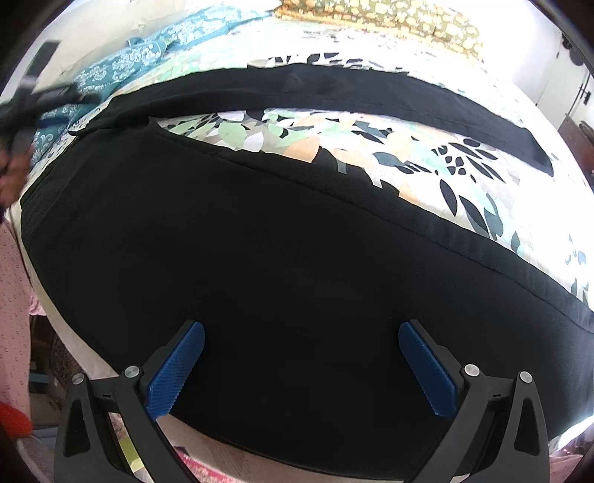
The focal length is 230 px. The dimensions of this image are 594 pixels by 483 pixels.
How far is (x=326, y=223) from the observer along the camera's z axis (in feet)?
0.438

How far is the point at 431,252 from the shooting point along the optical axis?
4.87 inches

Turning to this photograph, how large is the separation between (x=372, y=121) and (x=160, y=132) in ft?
0.751

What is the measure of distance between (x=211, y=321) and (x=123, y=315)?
64 millimetres

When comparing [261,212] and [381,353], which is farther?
[261,212]

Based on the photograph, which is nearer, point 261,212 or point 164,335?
point 164,335

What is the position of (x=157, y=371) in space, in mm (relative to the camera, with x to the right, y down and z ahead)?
(-52, 42, 63)

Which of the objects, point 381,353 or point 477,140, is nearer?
point 381,353

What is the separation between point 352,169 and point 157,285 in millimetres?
157

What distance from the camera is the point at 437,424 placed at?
0.079 metres

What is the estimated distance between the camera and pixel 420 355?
0.082 m

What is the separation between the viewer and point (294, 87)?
0.809 feet

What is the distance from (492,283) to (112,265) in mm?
259

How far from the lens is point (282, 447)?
80 mm

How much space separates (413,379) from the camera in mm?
92

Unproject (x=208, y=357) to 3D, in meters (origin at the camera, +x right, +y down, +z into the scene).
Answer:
(-0.046, 0.050, 0.099)

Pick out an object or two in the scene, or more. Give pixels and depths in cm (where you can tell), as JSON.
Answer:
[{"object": "yellow patterned pillow", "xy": [390, 18]}, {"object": "leaf-print bed cover", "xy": [408, 148], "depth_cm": 18.2}]

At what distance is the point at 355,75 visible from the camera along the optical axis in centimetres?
27.8
